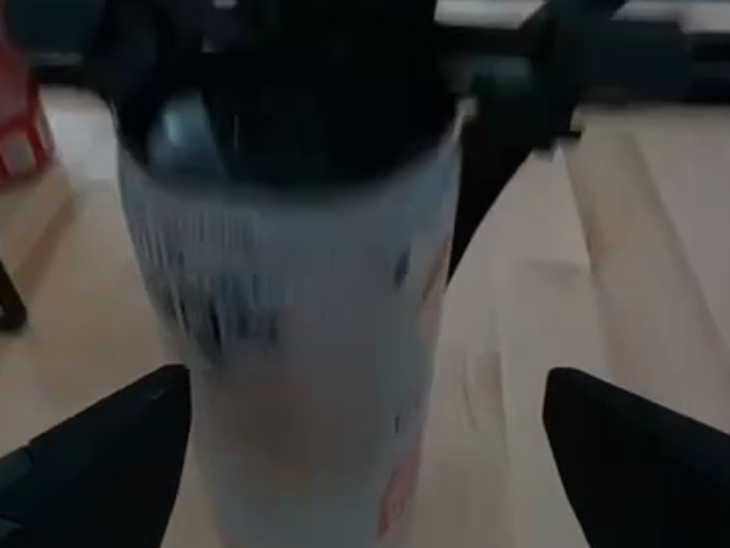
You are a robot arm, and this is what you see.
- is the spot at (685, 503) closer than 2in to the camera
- nope
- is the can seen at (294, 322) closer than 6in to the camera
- yep
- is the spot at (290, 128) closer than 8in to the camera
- yep
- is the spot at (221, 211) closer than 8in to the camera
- yep
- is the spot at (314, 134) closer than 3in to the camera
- nope
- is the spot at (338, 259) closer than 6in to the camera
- yep
